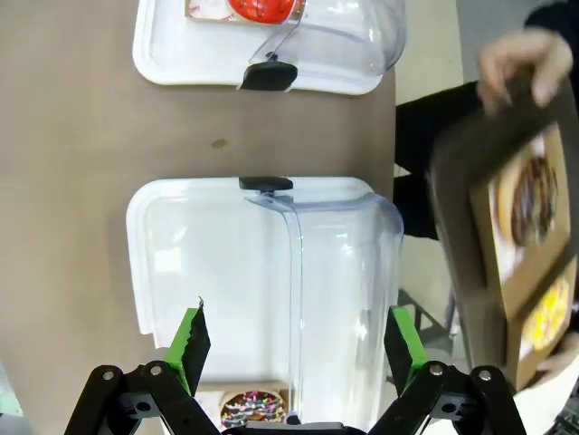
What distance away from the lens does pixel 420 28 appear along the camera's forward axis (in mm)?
1417

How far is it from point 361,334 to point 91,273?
0.316m

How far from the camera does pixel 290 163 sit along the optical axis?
396mm

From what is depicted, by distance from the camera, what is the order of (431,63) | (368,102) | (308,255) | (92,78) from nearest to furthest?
1. (308,255)
2. (92,78)
3. (368,102)
4. (431,63)

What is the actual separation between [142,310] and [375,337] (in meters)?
0.259

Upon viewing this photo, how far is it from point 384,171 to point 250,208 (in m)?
0.193

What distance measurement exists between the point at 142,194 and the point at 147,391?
0.280 metres

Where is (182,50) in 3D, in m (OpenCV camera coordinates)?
(-0.122, -0.198, 0.323)

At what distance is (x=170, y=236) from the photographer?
0.359 meters

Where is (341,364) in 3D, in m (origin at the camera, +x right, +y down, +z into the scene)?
(0.042, 0.114, 0.248)

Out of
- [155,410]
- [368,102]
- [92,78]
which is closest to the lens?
[155,410]

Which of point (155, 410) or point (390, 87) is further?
point (390, 87)

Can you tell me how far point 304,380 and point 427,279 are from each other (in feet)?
5.016

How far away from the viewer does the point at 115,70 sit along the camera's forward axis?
1.035 feet

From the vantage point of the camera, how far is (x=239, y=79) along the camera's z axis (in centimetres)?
33.5

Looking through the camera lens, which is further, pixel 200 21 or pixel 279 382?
pixel 279 382

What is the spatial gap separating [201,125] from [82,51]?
0.602 ft

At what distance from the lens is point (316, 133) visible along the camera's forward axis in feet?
1.307

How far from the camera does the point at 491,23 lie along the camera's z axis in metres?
1.549

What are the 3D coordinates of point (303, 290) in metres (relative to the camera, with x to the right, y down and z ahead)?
(0.010, 0.046, 0.226)

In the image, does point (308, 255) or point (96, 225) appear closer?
point (308, 255)

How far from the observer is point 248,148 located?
0.378 metres

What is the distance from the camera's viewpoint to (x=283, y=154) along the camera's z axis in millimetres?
392
